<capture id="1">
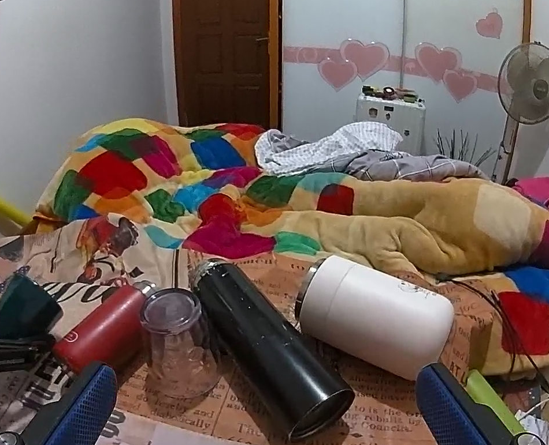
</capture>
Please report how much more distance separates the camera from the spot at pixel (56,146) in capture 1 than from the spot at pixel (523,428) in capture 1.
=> roughly 1251 mm
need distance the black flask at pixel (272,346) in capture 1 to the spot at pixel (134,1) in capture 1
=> roughly 2671 mm
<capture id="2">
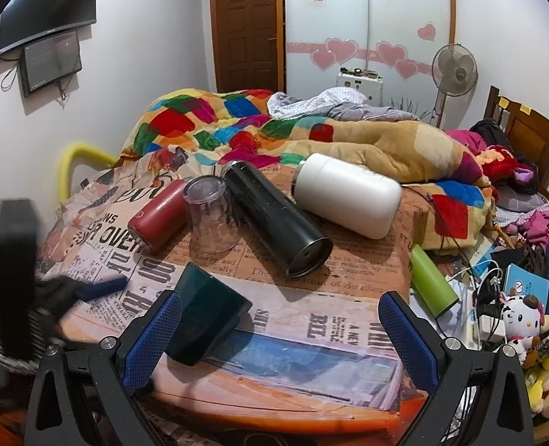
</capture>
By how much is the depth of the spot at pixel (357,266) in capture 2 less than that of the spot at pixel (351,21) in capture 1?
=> 1531 mm
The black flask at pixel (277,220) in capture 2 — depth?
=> roughly 260 mm
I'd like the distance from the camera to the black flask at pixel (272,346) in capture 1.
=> roughly 271 mm
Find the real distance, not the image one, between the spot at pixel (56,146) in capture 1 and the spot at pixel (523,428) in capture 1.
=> roughly 2054 mm
